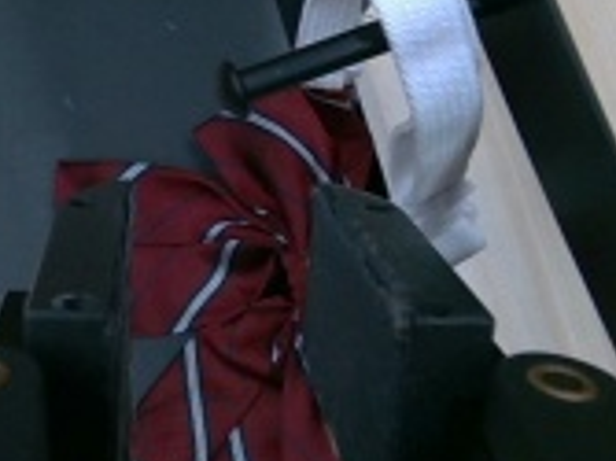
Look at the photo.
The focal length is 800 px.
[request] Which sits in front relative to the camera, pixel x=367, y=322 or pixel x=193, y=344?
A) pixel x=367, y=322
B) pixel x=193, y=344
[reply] A
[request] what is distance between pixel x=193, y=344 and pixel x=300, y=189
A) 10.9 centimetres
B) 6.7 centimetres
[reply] B
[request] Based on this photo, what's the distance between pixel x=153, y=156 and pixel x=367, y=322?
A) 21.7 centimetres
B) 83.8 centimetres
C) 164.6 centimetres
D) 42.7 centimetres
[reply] A
